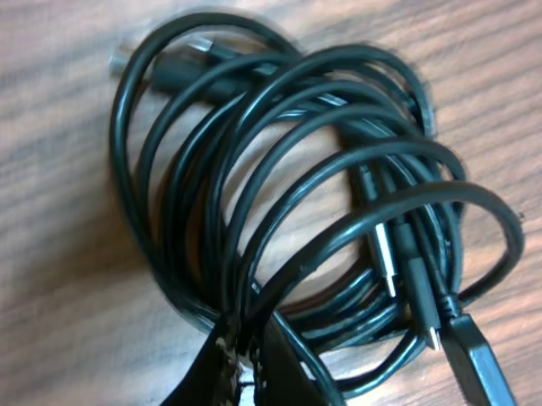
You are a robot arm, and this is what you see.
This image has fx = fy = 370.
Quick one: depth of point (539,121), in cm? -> 15.7 cm or so.
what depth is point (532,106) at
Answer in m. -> Maybe 0.156 m.
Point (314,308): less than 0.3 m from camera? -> yep
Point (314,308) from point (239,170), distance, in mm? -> Straight line: 56 mm.
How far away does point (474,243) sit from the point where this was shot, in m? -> That's 0.153 m.
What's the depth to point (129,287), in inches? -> That's 4.8 in.
